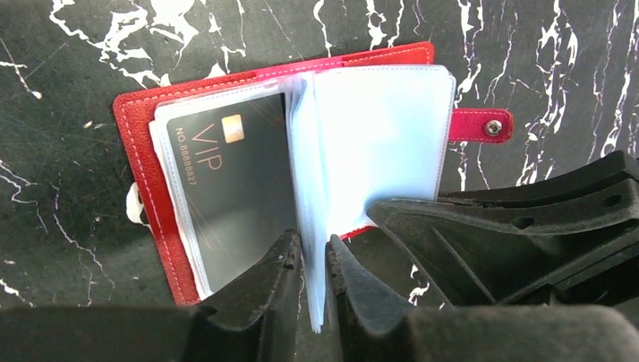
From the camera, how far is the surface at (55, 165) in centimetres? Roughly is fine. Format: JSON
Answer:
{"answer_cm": 14}
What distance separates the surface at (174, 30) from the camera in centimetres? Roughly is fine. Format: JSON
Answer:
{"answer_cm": 15}
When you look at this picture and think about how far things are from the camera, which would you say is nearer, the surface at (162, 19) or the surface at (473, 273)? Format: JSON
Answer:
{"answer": "surface at (162, 19)"}
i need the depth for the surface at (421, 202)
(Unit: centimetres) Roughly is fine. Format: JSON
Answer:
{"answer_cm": 20}
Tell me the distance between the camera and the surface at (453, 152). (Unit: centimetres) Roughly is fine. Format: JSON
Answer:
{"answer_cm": 26}
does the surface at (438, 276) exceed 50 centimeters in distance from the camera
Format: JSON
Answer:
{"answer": false}
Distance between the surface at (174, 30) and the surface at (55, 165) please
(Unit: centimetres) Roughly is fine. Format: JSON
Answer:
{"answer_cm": 7}
